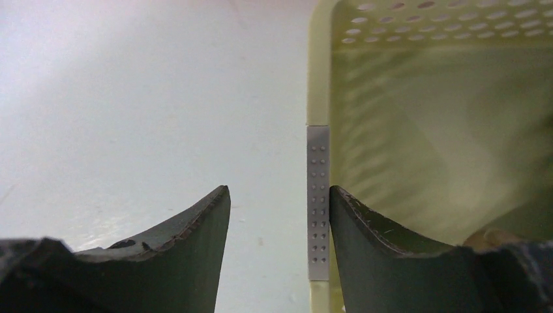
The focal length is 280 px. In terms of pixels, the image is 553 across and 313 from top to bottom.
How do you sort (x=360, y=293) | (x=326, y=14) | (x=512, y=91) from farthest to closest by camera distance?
1. (x=512, y=91)
2. (x=326, y=14)
3. (x=360, y=293)

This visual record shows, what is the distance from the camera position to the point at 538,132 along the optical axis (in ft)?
0.657

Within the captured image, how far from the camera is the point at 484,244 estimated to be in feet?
0.669

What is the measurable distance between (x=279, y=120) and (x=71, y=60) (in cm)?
17.5

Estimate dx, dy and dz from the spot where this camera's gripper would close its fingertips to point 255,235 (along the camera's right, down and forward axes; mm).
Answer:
(-18, 46, 78)

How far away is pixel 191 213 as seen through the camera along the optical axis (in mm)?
102

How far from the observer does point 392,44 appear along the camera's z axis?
0.632ft

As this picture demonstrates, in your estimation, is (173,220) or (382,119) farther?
(382,119)

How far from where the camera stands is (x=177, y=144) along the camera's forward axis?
22.5 centimetres

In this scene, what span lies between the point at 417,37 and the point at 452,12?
0.093ft

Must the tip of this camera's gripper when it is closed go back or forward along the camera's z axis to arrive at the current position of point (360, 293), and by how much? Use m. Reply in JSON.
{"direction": "back", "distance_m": 0.060}

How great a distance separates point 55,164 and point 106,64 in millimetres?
96

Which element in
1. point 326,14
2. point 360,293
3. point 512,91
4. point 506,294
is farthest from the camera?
point 512,91

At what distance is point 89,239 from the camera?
23.9 centimetres

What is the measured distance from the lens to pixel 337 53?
0.199 m

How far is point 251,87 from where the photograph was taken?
216mm

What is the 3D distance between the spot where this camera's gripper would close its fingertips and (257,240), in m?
0.095

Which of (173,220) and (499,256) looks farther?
(173,220)

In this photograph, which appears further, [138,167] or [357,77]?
[138,167]

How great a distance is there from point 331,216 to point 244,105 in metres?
0.119

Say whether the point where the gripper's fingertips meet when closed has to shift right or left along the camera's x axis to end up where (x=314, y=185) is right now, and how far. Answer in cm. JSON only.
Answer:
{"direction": "right", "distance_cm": 1.8}

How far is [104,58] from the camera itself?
22.2 centimetres

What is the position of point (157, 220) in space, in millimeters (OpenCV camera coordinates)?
(-101, 52, 233)

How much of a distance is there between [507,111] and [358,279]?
190 millimetres

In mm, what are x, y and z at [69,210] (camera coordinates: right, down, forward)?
(-179, 46, 238)

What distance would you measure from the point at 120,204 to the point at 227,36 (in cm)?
16.3

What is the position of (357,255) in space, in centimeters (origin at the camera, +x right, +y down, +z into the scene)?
(2.6, 3.3, 9.4)
